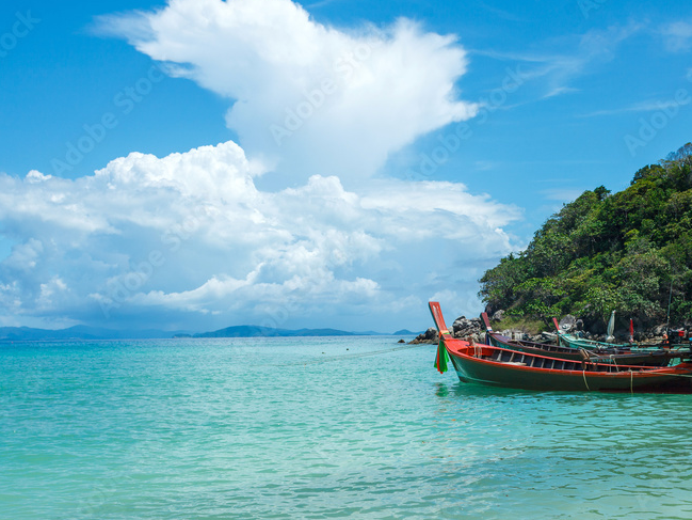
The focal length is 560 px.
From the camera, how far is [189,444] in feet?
48.1

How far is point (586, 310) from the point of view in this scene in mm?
52468

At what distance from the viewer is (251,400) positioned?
24.7 metres

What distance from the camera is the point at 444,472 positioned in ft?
33.6

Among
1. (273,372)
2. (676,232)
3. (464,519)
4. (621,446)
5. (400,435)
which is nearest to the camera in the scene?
(464,519)

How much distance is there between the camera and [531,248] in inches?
3073

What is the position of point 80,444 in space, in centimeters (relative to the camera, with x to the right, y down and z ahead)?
(-708, 498, 1544)

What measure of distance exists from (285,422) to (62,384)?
953 inches

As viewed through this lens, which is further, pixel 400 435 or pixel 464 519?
pixel 400 435

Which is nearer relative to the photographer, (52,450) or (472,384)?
(52,450)

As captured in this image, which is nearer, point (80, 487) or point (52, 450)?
point (80, 487)

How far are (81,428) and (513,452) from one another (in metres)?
13.7

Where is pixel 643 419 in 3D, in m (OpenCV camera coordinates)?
(8.52, 4.55, 15.16)

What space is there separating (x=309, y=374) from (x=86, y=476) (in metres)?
28.4

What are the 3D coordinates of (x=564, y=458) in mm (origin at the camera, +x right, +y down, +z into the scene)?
(4475, 4058, 10913)

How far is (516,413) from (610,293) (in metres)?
38.5

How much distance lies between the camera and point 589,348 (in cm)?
2923

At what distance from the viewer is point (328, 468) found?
11.1 meters

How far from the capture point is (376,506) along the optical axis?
8.26 meters

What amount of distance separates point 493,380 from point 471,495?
15.6 m

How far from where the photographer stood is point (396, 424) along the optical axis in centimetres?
1645

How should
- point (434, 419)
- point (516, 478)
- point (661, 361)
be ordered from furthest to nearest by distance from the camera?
point (661, 361) → point (434, 419) → point (516, 478)

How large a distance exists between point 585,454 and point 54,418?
730 inches
